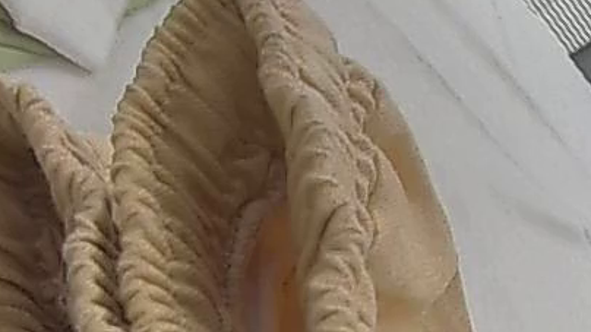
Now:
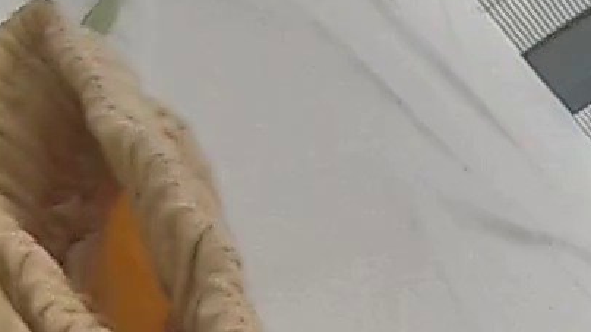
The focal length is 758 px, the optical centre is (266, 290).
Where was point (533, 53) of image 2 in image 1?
[579, 54]
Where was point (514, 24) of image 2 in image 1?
[561, 26]
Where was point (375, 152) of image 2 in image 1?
[423, 138]
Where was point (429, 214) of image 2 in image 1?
[474, 203]
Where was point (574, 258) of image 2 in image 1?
out of view
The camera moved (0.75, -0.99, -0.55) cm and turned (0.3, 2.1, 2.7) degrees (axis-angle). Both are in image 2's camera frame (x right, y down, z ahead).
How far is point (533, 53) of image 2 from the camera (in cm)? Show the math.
Match in image 1: (579, 54)
Lens distortion: too large to triangulate
Estimated depth: about 144.2 cm
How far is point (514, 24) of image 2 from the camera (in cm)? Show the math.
Match in image 1: (561, 26)
Lens distortion: too large to triangulate
Estimated depth: about 137.4 cm
